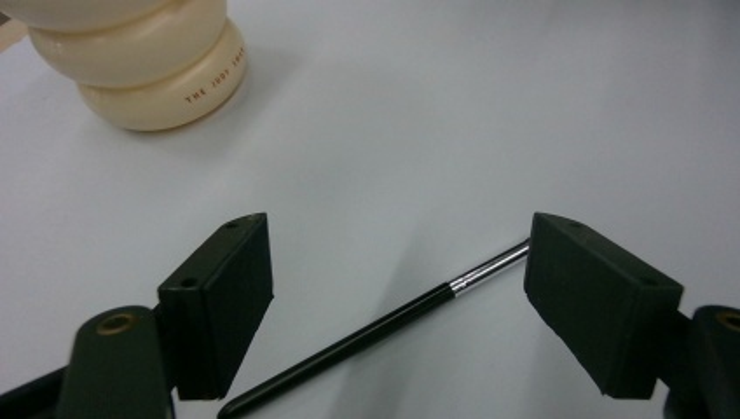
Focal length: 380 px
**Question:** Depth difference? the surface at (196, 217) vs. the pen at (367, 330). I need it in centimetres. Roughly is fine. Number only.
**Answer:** 4

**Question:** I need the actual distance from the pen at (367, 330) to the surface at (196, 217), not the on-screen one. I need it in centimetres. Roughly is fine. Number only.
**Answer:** 11

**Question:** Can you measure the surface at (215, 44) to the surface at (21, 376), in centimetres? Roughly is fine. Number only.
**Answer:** 18

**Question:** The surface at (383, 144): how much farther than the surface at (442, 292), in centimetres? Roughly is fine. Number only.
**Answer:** 5

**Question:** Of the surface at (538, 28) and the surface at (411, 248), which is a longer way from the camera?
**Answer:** surface at (538, 28)

